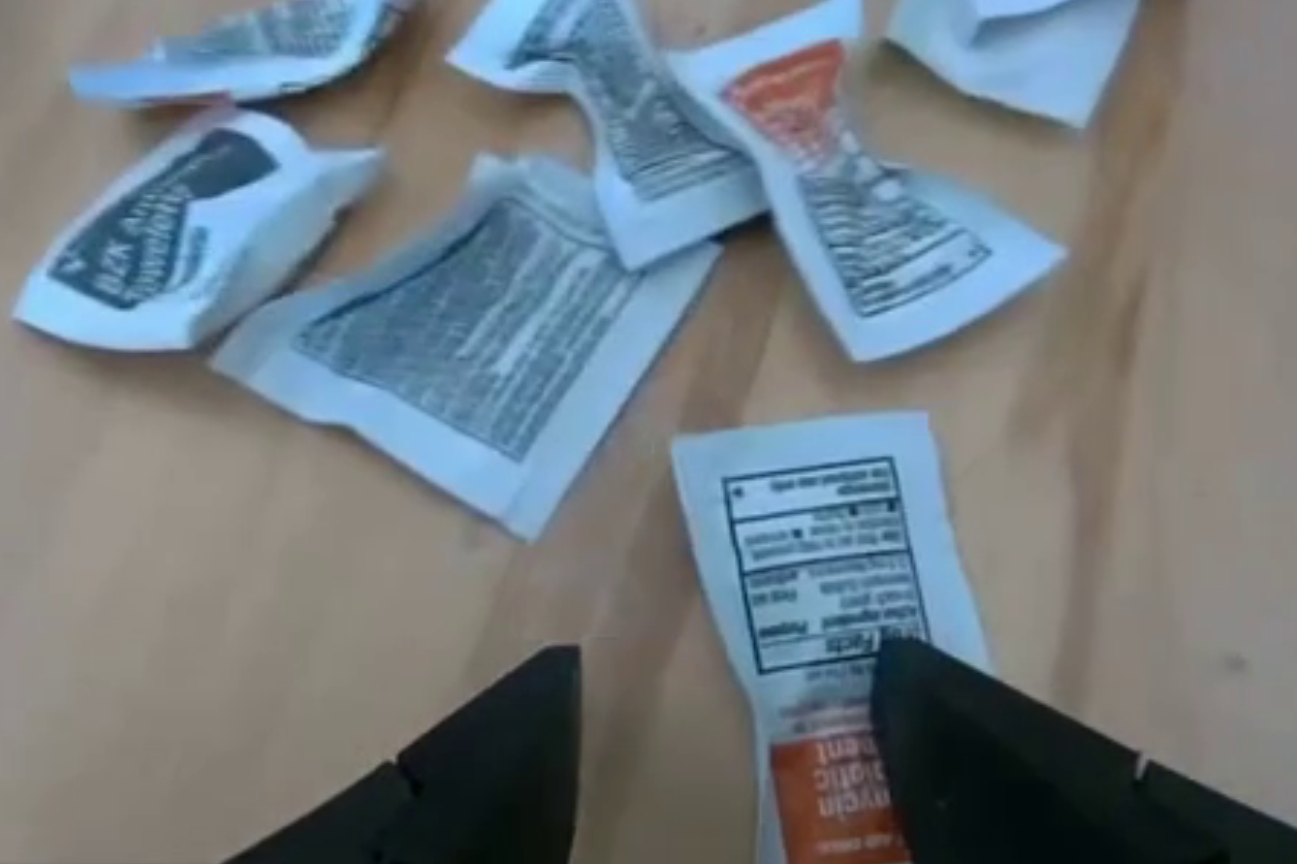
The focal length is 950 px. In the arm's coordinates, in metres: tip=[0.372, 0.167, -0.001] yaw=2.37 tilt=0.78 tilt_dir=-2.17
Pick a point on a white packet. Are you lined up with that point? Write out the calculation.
White packet: pixel (815, 507)
Spot straight below the gripper: (735, 682)
Offset right in the picture ≈ 0.011 m
Offset up in the picture ≈ 0.022 m
Picture right, in the arm's axes = (cos(yaw), sin(yaw)) = (cos(2.37), sin(2.37)) = (-0.717, 0.697)
Picture up, in the arm's axes = (-sin(yaw), cos(yaw)) = (-0.697, -0.717)
Move = offset right × picture right + offset up × picture up = 0.011 × (-0.717, 0.697) + 0.022 × (-0.697, -0.717) = (-0.023, -0.008) m
New position = tip + move = (0.372, 0.167) + (-0.023, -0.008) = (0.349, 0.159) m
Distance to move = √((-0.023)² + (-0.008)²) = 0.024 m
Lined up (within 0.02 m)? 0.024 ≥ 0.02, so no
